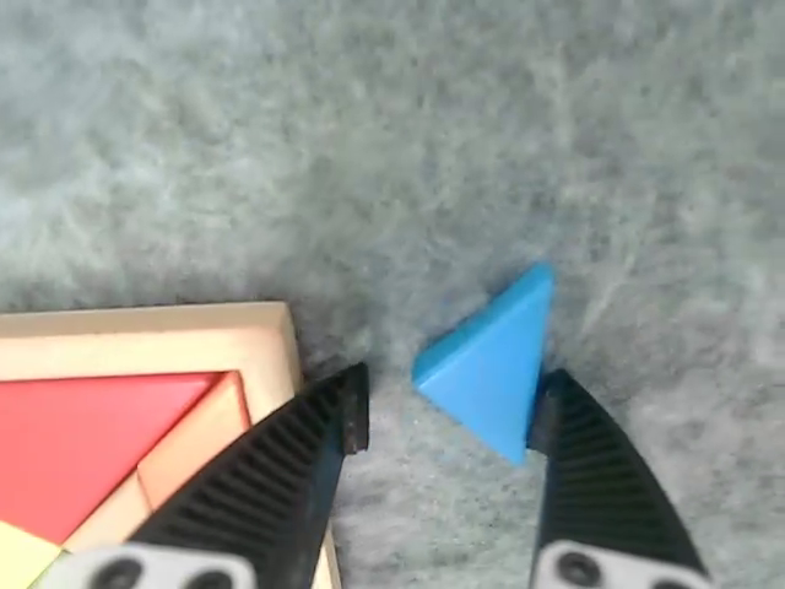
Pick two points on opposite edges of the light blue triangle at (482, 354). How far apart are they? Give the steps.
Physical span ≈ 2.2 cm
Edges: (432, 346), (540, 365)
Span in the image = √((540 - 432)² + (365 - 346)²) = 110 px
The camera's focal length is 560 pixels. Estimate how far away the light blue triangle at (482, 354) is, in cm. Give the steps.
Depth = focal length × physical span / span in the image = 560 × 2.2 / 110 = 11.2 cm
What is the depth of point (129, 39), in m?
0.090
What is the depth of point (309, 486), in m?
0.092
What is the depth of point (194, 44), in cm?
9.0
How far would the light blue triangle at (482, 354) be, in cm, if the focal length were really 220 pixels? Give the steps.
Depth = focal length × physical span / span in the image = 220 × 2.2 / 110 = 4.4 cm
